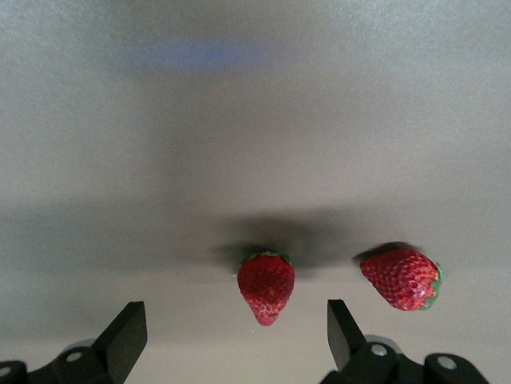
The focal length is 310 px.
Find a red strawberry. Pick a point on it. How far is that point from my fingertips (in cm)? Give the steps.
Where the fingertips would meet: at (237, 306), depth ≈ 16.4 cm
Red strawberry: at (267, 274), depth ≈ 15.9 cm
Forward = object depth − fingertip depth = 15.9 − 16.4 = -0.5 cm
Right of the fingertips ≈ 1.6 cm
Down from the fingertips ≈ -1.8 cm
Straight-line distance = √(forward² + right² + down²) = √((-0.5)² + 1.6² + (-1.8)²) = 2.5 cm
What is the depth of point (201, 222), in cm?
16.9
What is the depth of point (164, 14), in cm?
11.7
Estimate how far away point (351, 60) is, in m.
0.122
